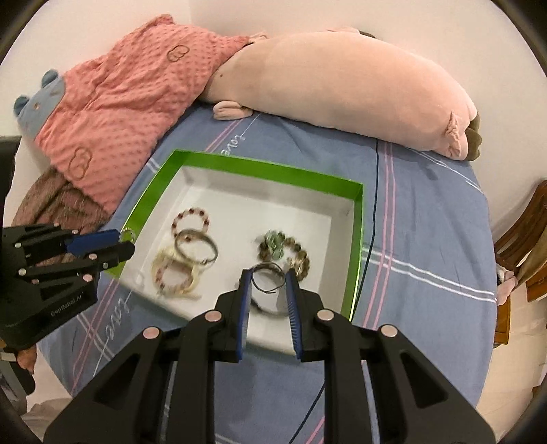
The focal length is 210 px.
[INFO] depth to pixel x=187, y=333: 6.6 cm
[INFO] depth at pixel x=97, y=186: 26.0 cm
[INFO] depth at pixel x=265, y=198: 30.7 cm
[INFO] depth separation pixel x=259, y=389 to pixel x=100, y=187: 8.2 cm
